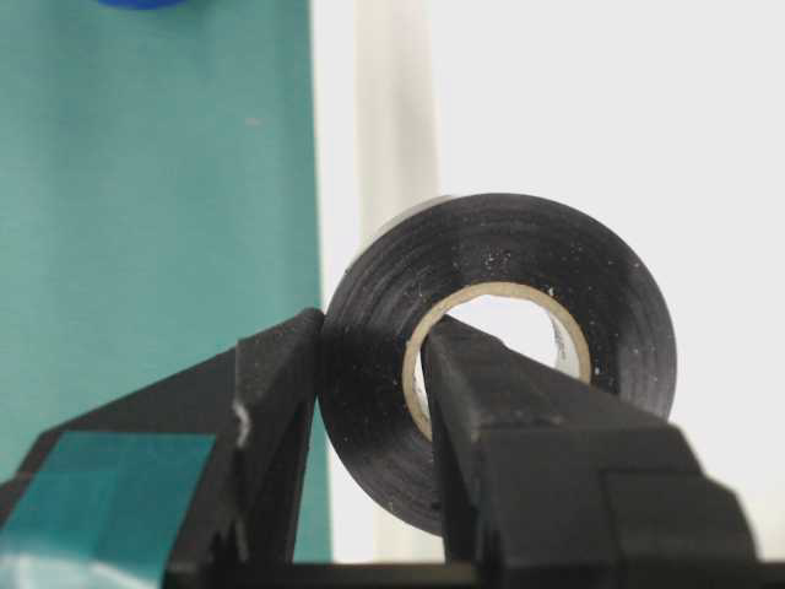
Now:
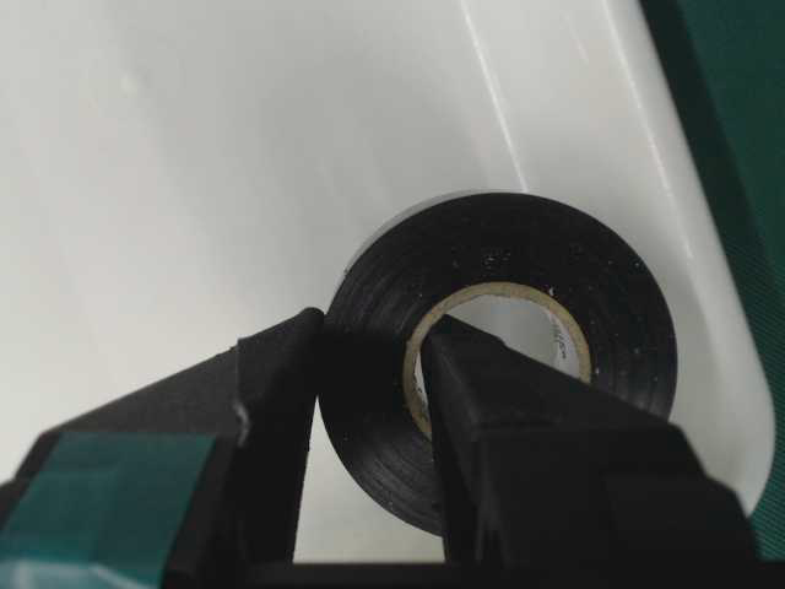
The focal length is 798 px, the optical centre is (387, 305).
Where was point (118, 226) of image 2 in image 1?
hidden
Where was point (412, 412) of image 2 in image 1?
moved
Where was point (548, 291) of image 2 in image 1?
moved
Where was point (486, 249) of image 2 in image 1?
moved
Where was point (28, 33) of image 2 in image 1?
[583, 173]
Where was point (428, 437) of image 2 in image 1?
moved
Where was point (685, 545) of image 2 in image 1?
on the gripper
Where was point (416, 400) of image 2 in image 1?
moved
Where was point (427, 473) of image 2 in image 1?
moved
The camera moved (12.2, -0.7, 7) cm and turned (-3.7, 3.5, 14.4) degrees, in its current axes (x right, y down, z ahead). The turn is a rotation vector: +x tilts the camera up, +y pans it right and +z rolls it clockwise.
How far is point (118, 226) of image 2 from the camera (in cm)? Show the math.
In image 1: hidden, so can't triangulate
Depth ~ 19.6 cm
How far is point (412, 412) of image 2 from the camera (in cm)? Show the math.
In image 1: it moved, so can't triangulate
Depth ~ 14.8 cm
